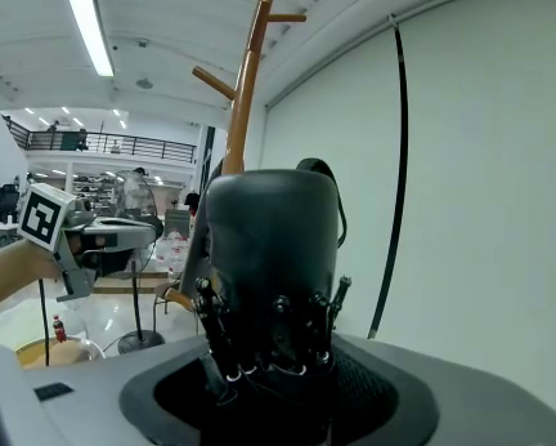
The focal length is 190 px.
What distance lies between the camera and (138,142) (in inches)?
274.50

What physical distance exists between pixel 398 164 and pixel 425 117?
26.4 cm

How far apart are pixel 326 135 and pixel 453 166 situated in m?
0.90

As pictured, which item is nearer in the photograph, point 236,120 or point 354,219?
point 236,120

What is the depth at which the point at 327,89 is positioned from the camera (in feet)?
4.49

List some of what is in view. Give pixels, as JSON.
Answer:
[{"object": "folded black umbrella", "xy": [268, 263]}]

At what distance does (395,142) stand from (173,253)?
2.87 metres

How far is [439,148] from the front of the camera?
2.274 feet

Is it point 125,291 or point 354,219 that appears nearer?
point 354,219

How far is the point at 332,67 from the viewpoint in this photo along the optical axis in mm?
1316

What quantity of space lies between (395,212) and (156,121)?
367.45 inches

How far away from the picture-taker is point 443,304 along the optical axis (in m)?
0.62

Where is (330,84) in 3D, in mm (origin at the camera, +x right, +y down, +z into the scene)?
(398, -1083, 1342)

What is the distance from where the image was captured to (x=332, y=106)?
1.31m

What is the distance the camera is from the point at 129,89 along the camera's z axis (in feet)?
7.44

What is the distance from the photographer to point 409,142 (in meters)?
0.82

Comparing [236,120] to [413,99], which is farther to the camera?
[413,99]

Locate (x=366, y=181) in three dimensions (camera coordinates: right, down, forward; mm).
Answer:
(498, -244, 1048)
